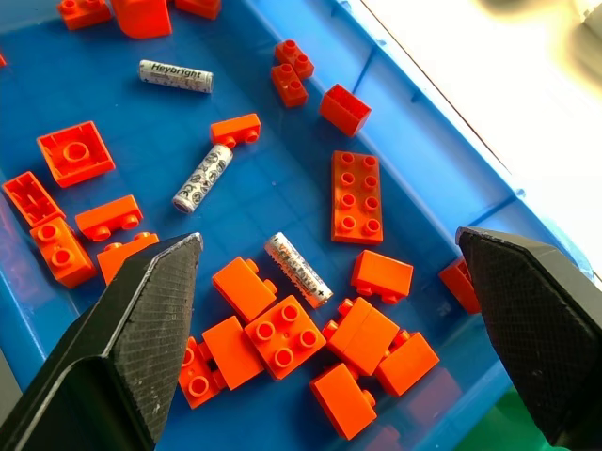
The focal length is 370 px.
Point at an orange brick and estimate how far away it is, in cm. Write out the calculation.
Position in the image: (285, 335)
Endpoints: (266, 312), (302, 362)
Size in pixels = sqrt((302 - 266)**2 + (362 - 312)**2) = 62 px
Physical size ~ 2.8 cm
Depth = focal length * physical size / size in pixels = 370 * 2.8 / 62 = 16.7 cm
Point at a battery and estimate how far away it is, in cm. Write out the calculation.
Position in the image: (287, 257)
Endpoints: (271, 237), (324, 302)
Size in pixels = sqrt((324 - 271)**2 + (302 - 237)**2) = 84 px
Physical size ~ 4.3 cm
Depth = focal length * physical size / size in pixels = 370 * 4.3 / 84 = 18.9 cm
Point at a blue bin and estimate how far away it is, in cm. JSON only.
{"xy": [63, 79], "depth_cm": 22.6}
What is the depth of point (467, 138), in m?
0.193
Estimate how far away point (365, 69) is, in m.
0.221
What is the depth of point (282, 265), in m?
0.191
